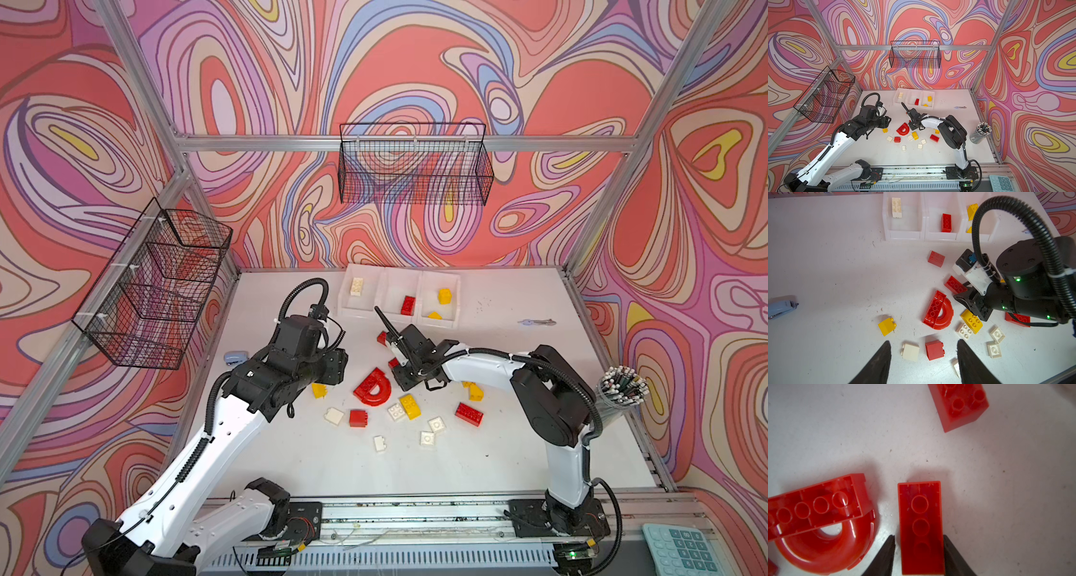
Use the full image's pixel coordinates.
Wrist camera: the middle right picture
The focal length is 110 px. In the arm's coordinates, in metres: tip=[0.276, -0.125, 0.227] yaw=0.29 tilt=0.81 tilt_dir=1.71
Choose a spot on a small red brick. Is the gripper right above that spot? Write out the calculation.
Small red brick: pixel (935, 350)
Where the gripper would land: (910, 332)
Gap right in the picture ≈ 0.061 m
Gap up in the picture ≈ -0.038 m
Picture right, in the arm's axes = (cos(yaw), sin(yaw)) = (cos(0.29), sin(0.29)) = (0.958, 0.286)
Picture up, in the arm's axes = (-sin(yaw), cos(yaw)) = (-0.286, 0.958)
Move = gap right × picture right + gap up × picture up = 0.061 × (0.958, 0.286) + (-0.038) × (-0.286, 0.958) = (0.069, -0.019) m
New position = tip + move = (0.276, -0.125) + (0.069, -0.019) = (0.345, -0.144) m
Distance to move = √(0.069² + (-0.019)²) = 0.072 m
Lined up (within 0.02 m)? 0.072 ≥ 0.02, so no
